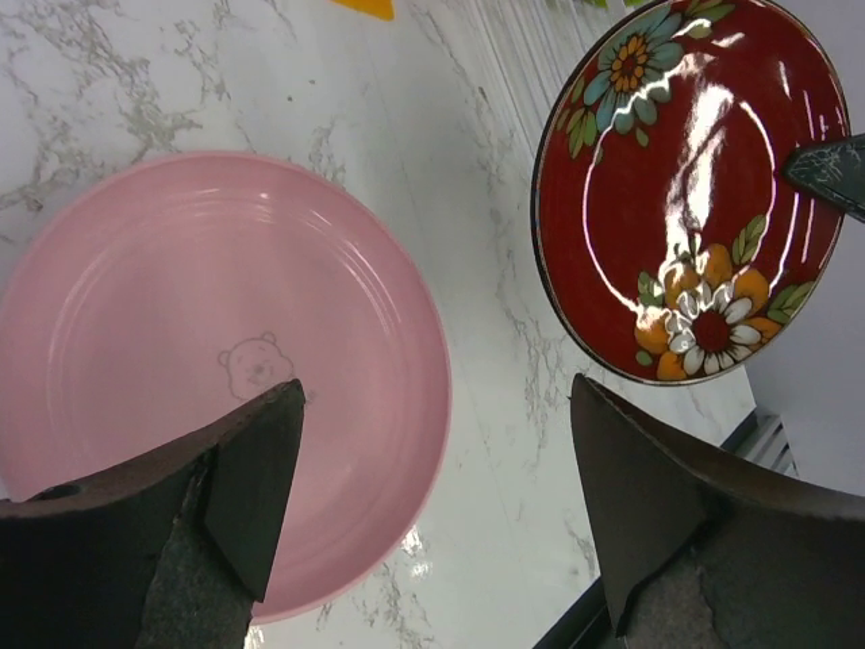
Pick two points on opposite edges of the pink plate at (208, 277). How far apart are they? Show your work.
True size: about 19.2 cm
Edge pixels: (21, 264), (436, 473)
Size in pixels = sqrt((436 - 21)^2 + (473 - 264)^2) = 465 px
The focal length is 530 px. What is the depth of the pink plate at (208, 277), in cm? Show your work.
Distance from the camera = focal length * true size / size in pixels = 530 * 19.2 / 465 = 21.9 cm
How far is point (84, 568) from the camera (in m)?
0.059
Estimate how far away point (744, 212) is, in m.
0.235
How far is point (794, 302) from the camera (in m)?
0.242
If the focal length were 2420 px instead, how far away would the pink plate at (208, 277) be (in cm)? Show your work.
Distance from the camera = focal length * true size / size in pixels = 2420 * 19.2 / 465 = 99.9 cm
